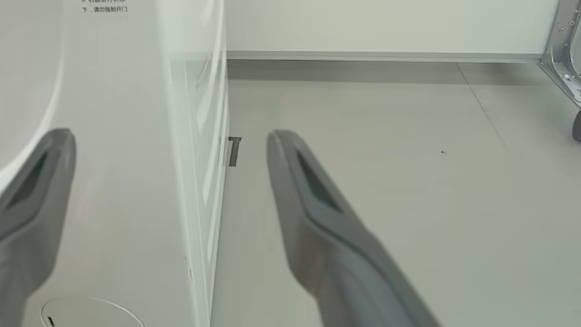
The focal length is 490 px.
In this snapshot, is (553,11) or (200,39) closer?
(200,39)

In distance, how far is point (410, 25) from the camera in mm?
969

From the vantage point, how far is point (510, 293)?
2.201ft

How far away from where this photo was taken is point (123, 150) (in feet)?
1.117

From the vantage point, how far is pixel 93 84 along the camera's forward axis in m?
0.305

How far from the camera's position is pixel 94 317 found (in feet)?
1.539

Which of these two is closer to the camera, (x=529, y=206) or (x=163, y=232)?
(x=163, y=232)

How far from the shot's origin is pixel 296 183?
0.101m

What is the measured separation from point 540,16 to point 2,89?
925 millimetres

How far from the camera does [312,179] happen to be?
10.3 cm

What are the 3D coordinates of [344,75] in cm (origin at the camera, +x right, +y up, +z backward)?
(10.7, 18.6, -109.3)

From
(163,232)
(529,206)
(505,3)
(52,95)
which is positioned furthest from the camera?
(505,3)

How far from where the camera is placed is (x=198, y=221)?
1.521 ft

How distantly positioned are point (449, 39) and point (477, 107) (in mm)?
134

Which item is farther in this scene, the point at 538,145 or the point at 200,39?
the point at 538,145

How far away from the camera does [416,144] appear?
903mm

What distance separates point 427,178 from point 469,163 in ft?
0.264

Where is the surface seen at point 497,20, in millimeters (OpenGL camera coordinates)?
(352, 253, -969)

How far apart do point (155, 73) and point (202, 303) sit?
0.288 meters

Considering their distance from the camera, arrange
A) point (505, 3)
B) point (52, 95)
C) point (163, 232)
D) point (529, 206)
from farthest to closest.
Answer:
point (505, 3), point (529, 206), point (163, 232), point (52, 95)

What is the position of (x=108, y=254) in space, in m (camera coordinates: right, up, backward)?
(-0.157, -0.081, -0.409)

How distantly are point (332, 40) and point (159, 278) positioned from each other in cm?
67.5

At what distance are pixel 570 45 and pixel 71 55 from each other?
37.14 inches
